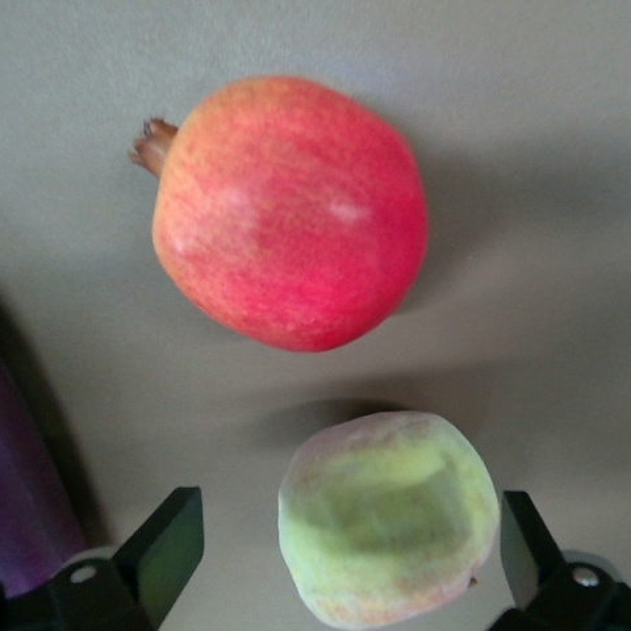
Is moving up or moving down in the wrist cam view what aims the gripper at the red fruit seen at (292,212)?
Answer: up
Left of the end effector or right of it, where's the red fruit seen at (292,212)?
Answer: left
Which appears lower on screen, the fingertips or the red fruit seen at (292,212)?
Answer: the fingertips
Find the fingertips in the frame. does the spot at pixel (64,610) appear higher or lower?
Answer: lower
